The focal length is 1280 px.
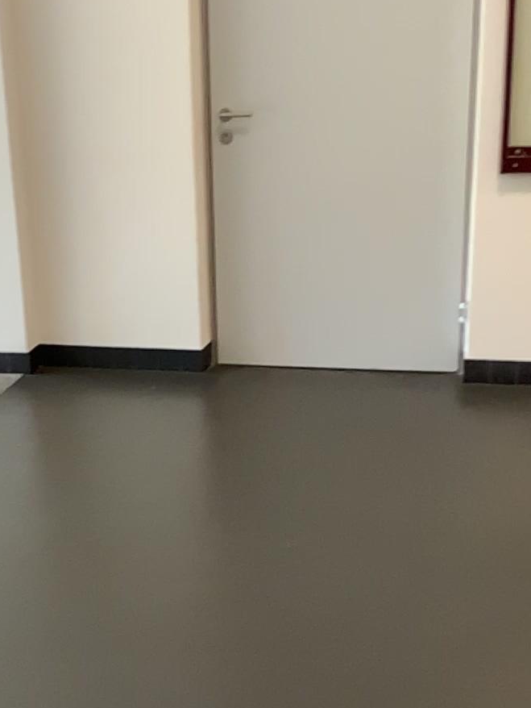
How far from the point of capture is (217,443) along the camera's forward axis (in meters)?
4.39

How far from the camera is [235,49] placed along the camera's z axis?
4954 millimetres

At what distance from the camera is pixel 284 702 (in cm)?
282

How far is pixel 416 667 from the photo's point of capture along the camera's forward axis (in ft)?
9.75

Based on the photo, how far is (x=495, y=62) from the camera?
15.2ft

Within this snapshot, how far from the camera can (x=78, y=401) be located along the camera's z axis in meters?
4.86

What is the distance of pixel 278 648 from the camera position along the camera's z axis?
10.0ft

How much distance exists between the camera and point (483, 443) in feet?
14.2
